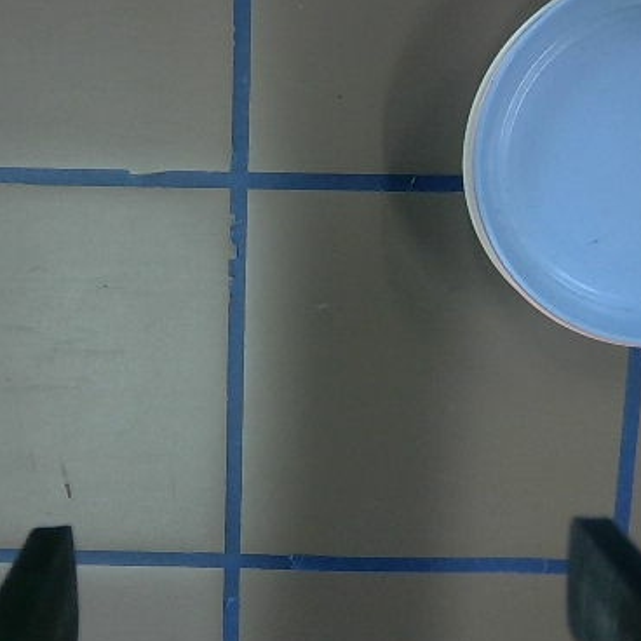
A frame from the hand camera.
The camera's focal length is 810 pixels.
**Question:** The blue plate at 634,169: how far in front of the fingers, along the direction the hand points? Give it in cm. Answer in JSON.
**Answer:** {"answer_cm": 31.2}

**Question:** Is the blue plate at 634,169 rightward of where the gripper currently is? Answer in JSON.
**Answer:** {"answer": true}

